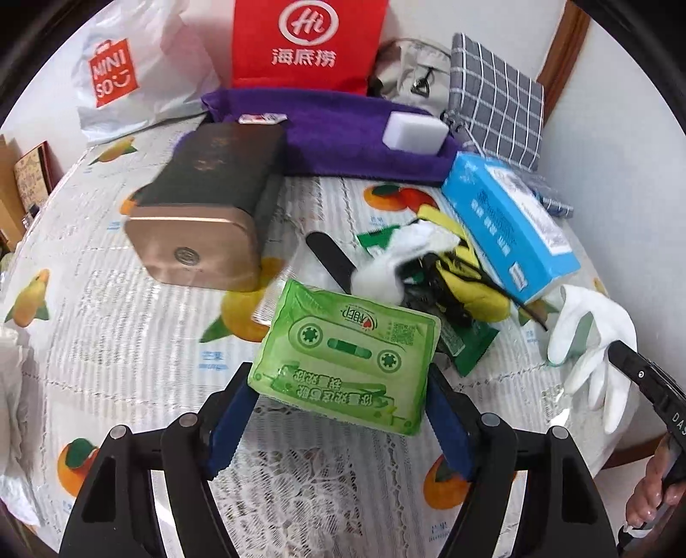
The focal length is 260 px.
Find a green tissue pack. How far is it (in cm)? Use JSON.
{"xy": [344, 357], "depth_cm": 9.8}
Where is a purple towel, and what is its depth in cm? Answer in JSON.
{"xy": [334, 132], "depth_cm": 29.2}
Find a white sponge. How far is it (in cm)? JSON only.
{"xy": [420, 134], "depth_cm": 26.5}
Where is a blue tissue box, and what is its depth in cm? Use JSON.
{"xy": [530, 253], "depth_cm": 17.6}
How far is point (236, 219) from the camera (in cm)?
11.5
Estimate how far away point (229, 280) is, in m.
0.153
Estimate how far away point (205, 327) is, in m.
0.146
